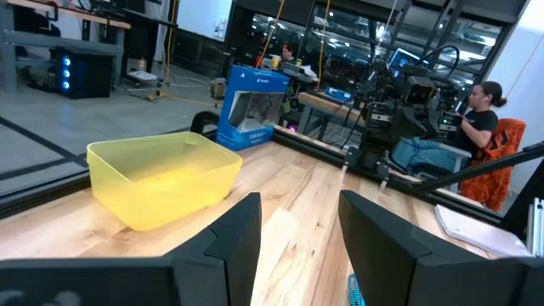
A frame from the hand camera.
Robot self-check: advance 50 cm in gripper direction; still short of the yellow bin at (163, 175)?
no
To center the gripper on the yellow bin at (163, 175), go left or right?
Left!
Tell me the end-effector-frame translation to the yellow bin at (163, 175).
19.0 cm left, 12.5 cm down, 30.7 cm forward
